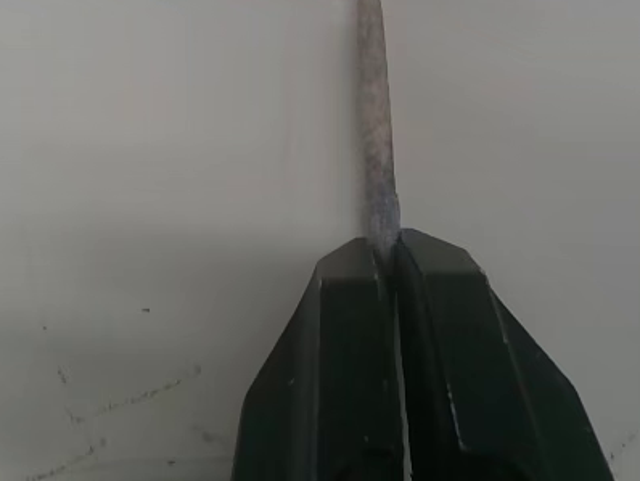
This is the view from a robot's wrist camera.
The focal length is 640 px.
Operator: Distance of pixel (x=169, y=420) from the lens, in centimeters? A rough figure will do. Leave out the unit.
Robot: 10
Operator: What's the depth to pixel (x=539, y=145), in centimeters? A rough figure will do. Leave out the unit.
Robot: 11
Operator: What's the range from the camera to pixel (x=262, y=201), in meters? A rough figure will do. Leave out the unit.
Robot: 0.10
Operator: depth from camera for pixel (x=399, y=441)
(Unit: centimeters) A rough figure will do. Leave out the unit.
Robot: 6
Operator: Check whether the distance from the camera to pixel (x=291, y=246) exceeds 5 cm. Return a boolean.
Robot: True
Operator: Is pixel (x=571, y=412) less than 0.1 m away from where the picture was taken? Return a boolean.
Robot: True
